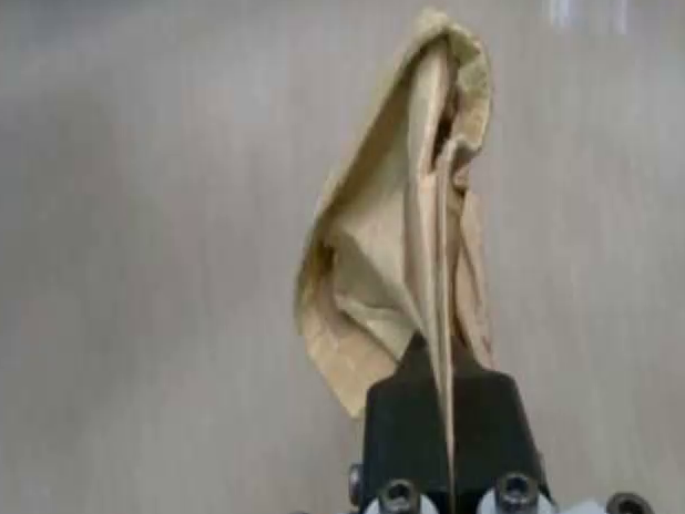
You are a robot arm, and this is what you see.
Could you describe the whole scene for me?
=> A crumpled, folded tan sheet, probably paper, is pinched between two black gripper fingers that come in from the bottom edge. Metal bolts show near the base of the fingers. Behind it all is a plain, slightly blurry greyish surface with a couple of faint bright reflections near the top.
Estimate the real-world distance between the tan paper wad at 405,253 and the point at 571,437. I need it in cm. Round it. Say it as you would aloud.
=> twenty-one centimetres
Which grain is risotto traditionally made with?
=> Short-grain rice, such as arborio
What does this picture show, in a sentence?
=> A black gripper is holding a crumpled tan piece of what looks like paper above a plain greyish surface.
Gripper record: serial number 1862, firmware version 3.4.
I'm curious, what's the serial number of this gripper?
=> The gripper's serial number is 1862.
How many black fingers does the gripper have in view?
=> Two
